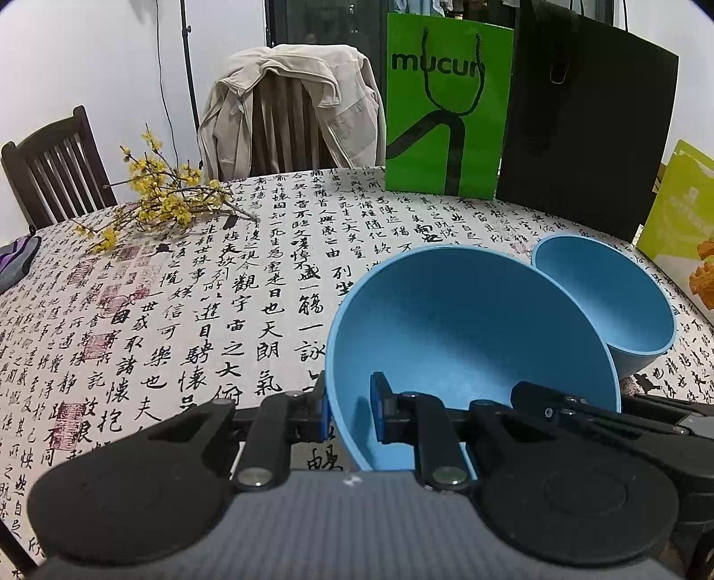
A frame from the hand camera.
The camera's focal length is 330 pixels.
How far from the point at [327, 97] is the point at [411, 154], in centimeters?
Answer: Close to 69.3 cm.
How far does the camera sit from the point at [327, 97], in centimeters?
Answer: Looks like 96.0 cm.
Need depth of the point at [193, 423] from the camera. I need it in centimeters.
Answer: 8.4 cm from the camera.
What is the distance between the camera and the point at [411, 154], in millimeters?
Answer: The depth is 460 mm.
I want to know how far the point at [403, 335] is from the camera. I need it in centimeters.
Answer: Maybe 20.1 cm.
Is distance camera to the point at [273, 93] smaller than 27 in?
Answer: no
